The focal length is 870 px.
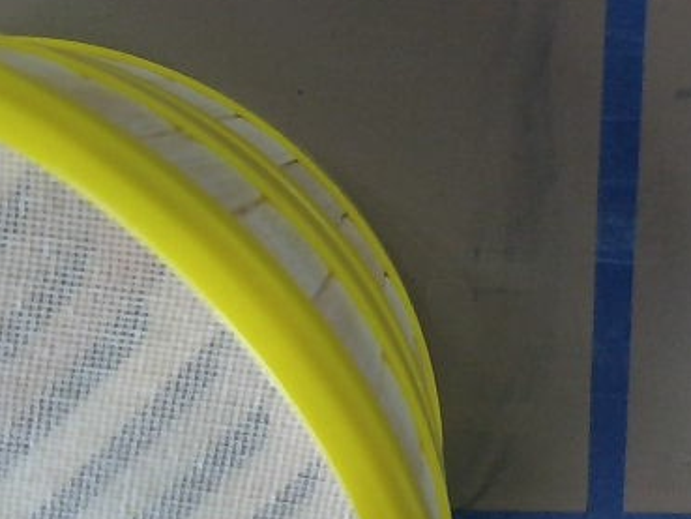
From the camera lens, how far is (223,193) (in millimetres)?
124

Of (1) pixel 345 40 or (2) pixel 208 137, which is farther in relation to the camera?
(1) pixel 345 40

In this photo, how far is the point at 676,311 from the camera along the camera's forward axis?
22.7cm

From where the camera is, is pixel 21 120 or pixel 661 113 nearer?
pixel 21 120

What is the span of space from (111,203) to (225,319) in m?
0.020

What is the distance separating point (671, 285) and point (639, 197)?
0.025 metres

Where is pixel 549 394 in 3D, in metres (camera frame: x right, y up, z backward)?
(0.056, -0.037, -0.234)

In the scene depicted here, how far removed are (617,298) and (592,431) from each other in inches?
1.49

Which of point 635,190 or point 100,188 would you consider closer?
point 100,188

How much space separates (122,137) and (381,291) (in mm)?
94

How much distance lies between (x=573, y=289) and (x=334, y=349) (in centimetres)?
13.1

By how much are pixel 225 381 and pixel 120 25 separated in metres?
0.122

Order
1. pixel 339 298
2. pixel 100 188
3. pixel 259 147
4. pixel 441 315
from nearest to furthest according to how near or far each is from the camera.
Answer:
1. pixel 100 188
2. pixel 339 298
3. pixel 259 147
4. pixel 441 315

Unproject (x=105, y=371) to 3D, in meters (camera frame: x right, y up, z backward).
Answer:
(-0.041, -0.019, -0.150)

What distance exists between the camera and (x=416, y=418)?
148mm

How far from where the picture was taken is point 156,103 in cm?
15.0

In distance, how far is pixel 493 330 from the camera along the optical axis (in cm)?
23.3

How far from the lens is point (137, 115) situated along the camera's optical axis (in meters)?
0.132

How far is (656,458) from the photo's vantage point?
0.235m

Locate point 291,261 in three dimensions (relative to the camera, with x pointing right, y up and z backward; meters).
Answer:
(-0.008, 0.000, -0.124)

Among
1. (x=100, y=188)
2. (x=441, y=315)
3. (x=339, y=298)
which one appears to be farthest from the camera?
(x=441, y=315)

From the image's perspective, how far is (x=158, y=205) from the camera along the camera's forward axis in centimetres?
10.9

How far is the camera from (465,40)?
221mm
